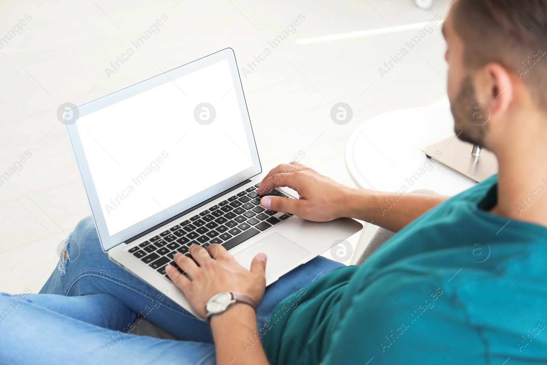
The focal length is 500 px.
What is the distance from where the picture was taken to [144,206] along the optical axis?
41.3 inches

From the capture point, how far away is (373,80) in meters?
3.02

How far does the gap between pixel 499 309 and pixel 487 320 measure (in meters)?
0.02

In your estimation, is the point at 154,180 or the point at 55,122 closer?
the point at 154,180

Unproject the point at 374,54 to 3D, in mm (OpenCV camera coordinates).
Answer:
(665, -839, 3293)

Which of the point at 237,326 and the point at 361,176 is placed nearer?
the point at 237,326

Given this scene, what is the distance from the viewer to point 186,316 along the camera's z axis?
0.99 meters

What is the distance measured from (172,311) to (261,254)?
21cm

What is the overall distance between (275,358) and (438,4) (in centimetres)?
375

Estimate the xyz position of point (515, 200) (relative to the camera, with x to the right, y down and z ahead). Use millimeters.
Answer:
(305, 22, 632)

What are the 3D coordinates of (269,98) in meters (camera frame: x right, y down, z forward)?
(-0.02, -0.48, 2.84)

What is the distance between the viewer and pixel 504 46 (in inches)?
23.1

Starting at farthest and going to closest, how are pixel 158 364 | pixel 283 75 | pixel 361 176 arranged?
1. pixel 283 75
2. pixel 361 176
3. pixel 158 364

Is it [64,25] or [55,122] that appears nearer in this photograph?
[55,122]

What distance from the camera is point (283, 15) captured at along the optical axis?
3.78 m

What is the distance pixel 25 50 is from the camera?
3252mm

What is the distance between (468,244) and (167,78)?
665 millimetres

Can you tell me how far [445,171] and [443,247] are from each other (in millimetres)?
742

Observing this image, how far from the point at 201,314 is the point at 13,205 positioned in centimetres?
150

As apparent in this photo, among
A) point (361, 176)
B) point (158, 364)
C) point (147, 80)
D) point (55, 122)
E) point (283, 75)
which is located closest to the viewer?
point (158, 364)

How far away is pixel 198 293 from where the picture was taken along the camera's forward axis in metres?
0.91

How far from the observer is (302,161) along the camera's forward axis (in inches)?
94.0

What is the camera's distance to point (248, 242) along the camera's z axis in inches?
42.0
